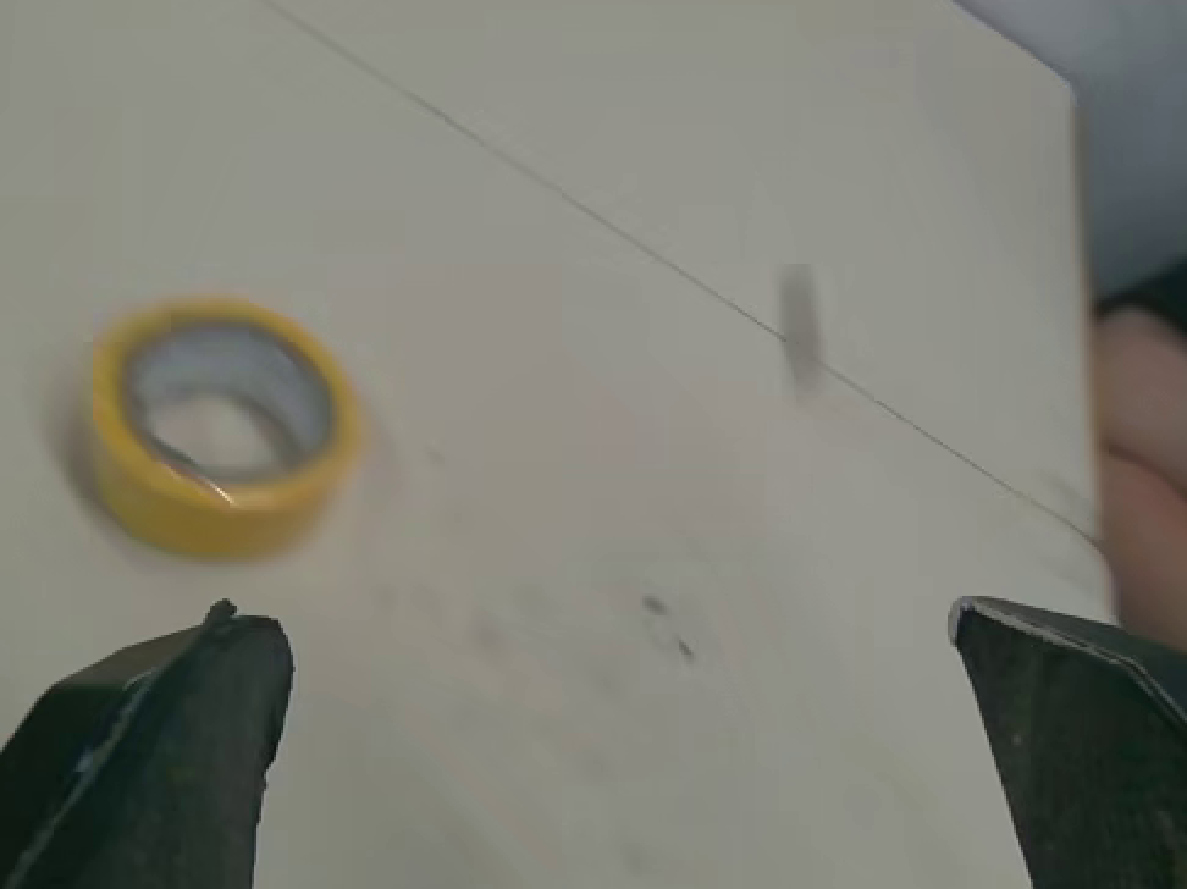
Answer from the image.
Operator: For a 0.7 in opening, is the tape roll narrow enough? Write 1 for yes and 0 for no.
Robot: 0
Operator: Quick one: depth of the tape roll?
Robot: 7.2 in
